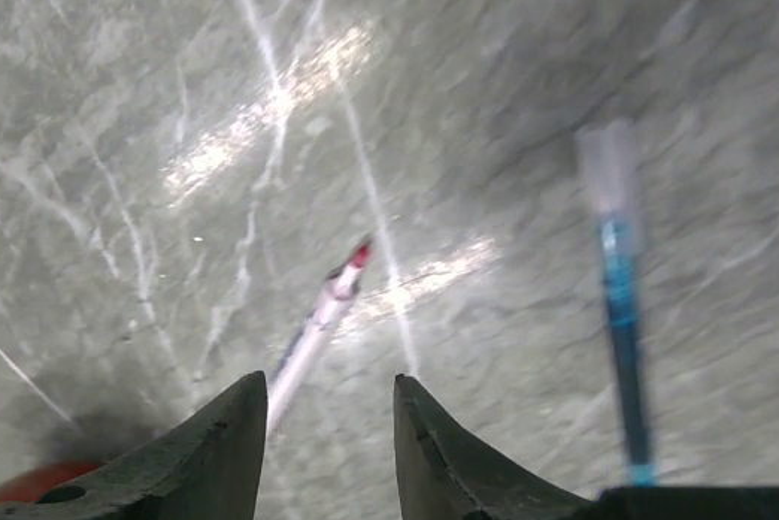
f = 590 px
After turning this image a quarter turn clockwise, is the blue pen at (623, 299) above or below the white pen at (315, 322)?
below
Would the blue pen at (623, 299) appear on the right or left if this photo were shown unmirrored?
right
